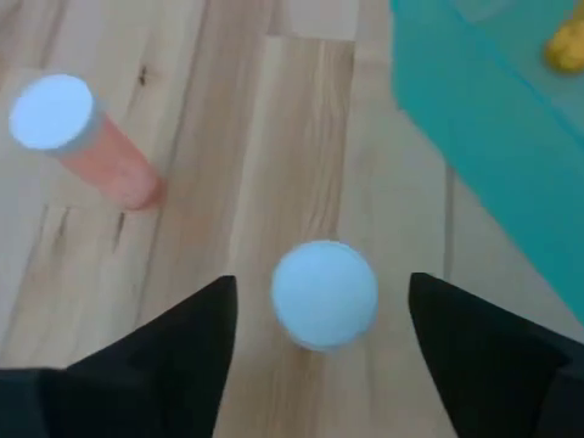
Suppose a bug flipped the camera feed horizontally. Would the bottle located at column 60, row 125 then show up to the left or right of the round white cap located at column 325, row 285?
right
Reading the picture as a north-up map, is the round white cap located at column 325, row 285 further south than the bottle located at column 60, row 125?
yes
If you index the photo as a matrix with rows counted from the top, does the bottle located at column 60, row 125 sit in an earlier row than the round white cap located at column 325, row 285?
yes
